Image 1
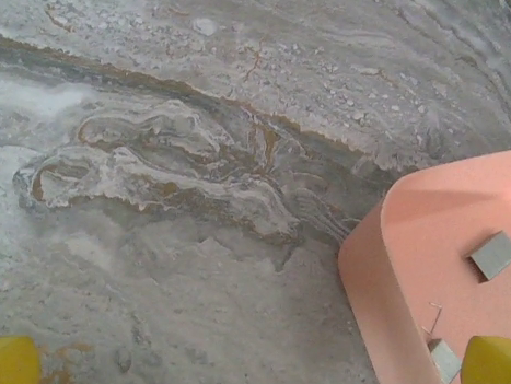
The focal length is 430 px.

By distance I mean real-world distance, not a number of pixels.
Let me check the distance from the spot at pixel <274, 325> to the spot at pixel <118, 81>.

11.4 cm

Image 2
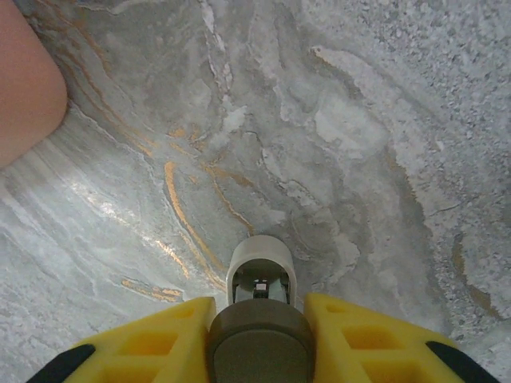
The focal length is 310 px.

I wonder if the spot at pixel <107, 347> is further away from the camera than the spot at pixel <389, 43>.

no

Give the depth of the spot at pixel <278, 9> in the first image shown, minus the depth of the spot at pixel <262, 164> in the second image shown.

11.2 cm

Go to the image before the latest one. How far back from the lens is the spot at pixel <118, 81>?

17.5 cm

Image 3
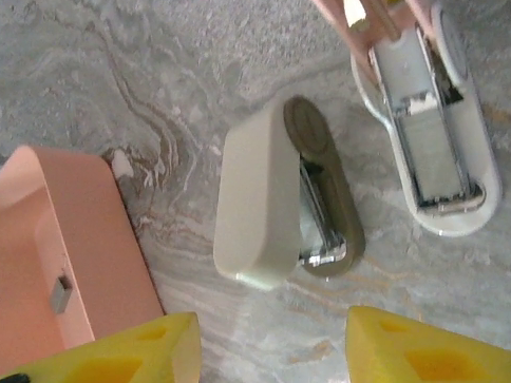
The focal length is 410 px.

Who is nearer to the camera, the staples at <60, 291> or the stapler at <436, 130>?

the stapler

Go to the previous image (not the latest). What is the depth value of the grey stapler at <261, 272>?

9.8 cm

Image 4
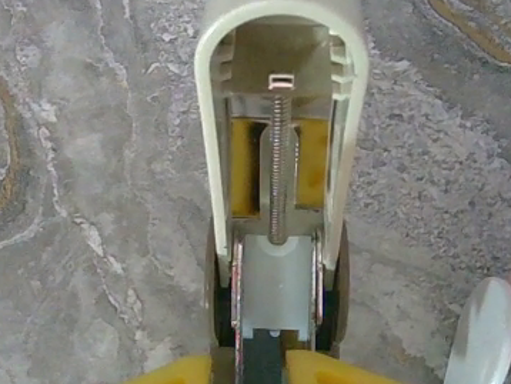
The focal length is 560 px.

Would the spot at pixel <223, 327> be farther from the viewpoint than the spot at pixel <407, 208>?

no

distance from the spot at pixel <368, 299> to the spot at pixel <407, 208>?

2.3 cm

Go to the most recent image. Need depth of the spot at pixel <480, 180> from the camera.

13.0 cm

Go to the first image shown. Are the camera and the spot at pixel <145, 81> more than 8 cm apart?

yes

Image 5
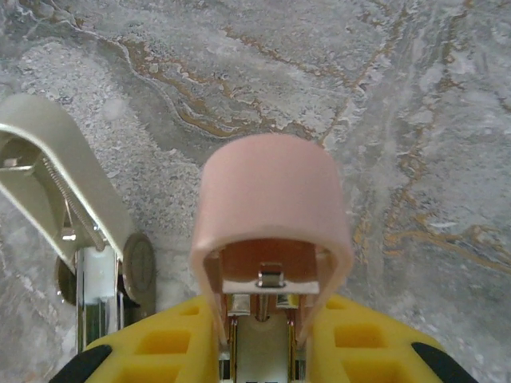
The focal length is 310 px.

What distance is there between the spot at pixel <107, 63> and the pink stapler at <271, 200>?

15.3 cm

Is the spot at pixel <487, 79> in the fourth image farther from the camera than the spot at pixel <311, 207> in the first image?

no

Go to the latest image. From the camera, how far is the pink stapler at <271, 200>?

5.1 cm

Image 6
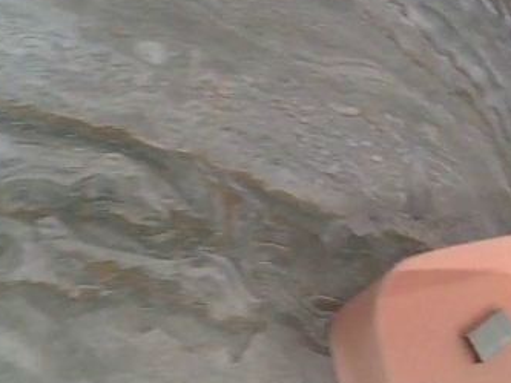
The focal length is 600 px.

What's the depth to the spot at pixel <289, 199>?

23.0 cm

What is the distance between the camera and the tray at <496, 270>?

25.1 cm

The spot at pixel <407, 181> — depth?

25.5 cm

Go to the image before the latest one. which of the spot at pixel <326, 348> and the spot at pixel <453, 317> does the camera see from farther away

the spot at pixel <453, 317>

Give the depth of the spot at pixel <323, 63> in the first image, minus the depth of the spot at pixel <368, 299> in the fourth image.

8.3 cm

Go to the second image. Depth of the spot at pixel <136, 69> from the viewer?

10.0 cm

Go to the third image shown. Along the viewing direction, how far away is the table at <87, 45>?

25.7 cm

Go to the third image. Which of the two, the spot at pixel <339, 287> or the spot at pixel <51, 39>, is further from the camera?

the spot at pixel <51, 39>

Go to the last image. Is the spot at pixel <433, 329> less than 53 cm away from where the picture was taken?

yes

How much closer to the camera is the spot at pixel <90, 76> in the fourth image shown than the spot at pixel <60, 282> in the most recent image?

5.3 cm

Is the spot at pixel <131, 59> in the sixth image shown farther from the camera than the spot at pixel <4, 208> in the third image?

no

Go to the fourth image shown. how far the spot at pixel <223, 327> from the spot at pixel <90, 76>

7.1 cm

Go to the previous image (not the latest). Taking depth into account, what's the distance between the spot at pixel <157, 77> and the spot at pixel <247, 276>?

13.1 cm

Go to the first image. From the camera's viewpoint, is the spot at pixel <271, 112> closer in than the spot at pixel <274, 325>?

no

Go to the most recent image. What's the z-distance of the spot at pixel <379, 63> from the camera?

27.3 cm

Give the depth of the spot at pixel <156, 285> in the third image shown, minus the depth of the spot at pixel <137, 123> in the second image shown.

12.5 cm

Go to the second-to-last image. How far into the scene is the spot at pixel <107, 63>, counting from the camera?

16.2 cm

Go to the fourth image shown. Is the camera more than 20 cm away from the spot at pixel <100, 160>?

no

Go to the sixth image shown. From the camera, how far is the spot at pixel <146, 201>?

20.9 cm

